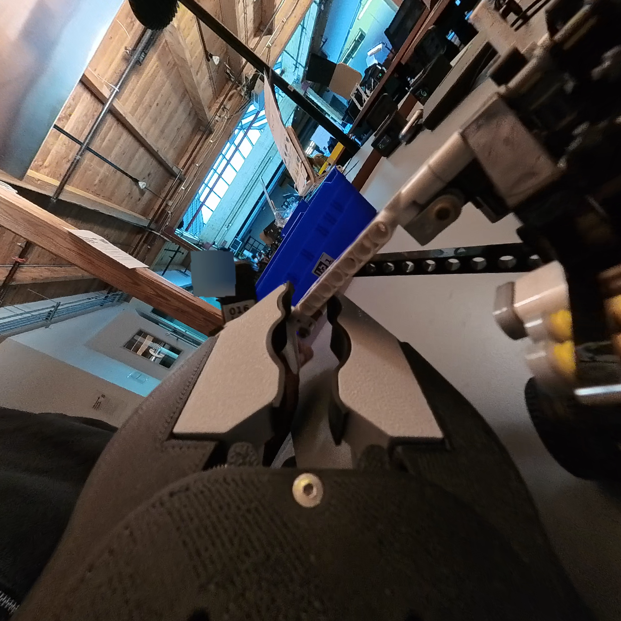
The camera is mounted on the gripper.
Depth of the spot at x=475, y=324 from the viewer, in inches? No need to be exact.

6 in, roughly.

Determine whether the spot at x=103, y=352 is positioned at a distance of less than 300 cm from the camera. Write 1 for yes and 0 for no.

0

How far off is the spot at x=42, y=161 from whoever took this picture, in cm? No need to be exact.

Around 294 cm.

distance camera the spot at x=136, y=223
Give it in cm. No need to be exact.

I'd say 486 cm.

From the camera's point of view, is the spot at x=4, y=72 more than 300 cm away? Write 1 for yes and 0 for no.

0

